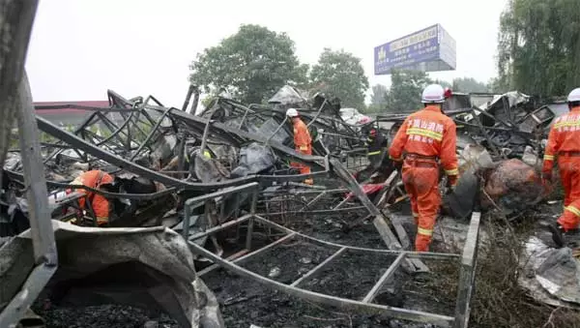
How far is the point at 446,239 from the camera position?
3945 mm

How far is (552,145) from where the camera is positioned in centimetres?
431

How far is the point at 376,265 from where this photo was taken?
353 centimetres

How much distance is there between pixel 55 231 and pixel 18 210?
145 cm

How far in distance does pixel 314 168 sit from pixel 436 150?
3.76 feet

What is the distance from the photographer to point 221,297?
2.93 metres

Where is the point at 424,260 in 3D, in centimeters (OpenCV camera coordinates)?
(113, 81, 336)

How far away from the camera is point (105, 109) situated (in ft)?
15.1

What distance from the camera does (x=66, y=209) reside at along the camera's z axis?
124 inches

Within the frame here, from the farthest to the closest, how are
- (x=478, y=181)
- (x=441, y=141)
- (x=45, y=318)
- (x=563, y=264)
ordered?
(x=478, y=181), (x=441, y=141), (x=563, y=264), (x=45, y=318)

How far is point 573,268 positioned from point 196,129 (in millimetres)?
3350

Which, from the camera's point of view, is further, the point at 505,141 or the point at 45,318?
the point at 505,141

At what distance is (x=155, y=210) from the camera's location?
11.1 feet

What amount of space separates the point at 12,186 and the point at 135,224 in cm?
99

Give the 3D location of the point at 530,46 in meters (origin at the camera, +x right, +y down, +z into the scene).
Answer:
(10.34, -5.04, 17.27)

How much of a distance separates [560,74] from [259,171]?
57.6 ft

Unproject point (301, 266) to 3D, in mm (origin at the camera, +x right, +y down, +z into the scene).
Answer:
(98, 900, 3521)

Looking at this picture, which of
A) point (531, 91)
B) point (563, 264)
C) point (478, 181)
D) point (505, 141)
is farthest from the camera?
point (531, 91)

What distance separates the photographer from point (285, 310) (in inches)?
109

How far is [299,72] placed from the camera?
24.6m

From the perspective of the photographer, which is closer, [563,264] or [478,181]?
[563,264]

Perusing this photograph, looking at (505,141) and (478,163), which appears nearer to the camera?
(478,163)

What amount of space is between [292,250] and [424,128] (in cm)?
169
